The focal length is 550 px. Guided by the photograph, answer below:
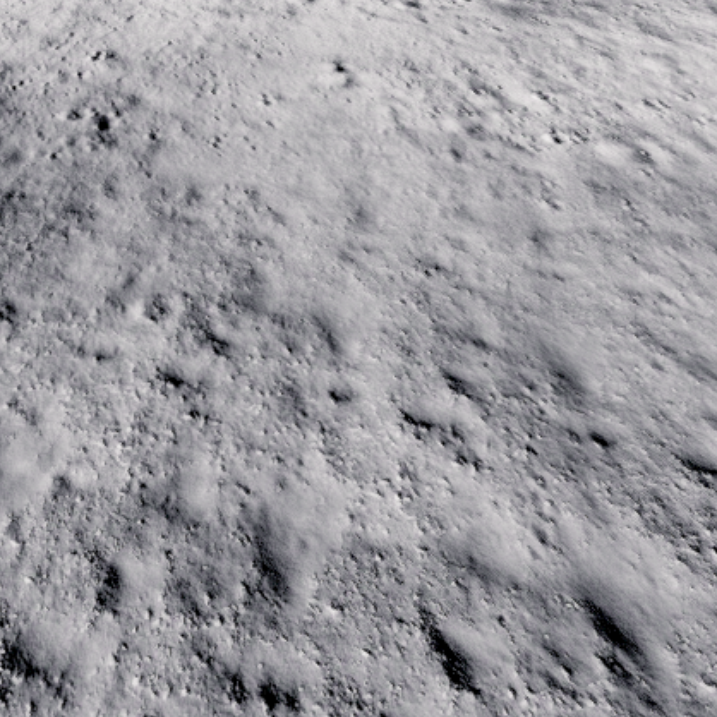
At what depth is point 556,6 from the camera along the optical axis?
22269 mm

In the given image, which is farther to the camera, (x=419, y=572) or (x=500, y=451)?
(x=500, y=451)

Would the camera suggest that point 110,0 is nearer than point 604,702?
No

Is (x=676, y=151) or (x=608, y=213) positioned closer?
(x=608, y=213)

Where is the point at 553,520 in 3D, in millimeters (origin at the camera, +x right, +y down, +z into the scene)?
(2600, 2122, 7955)

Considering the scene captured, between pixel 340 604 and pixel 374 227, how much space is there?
8089 millimetres

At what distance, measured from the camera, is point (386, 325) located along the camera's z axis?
33.9ft

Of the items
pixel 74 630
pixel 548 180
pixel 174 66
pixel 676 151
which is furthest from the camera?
pixel 174 66

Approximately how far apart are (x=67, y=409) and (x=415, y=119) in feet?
41.9

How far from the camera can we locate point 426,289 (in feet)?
36.7

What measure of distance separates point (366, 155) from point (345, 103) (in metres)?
3.15

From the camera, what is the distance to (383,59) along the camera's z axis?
18.8m

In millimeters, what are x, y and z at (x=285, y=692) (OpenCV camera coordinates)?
(-804, 3490, 6332)

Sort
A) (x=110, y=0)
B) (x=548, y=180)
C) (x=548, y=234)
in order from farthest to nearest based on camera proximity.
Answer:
(x=110, y=0) → (x=548, y=180) → (x=548, y=234)

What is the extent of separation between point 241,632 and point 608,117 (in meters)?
17.0

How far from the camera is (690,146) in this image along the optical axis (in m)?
15.5

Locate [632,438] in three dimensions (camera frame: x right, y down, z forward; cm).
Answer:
(421, 116, 902)

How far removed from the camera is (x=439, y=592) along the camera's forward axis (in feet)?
23.6

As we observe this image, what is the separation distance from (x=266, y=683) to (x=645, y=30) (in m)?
24.8

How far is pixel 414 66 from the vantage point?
1857 centimetres

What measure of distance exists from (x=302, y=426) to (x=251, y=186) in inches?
282

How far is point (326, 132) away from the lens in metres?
15.2

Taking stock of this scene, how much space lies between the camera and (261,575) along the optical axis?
282 inches
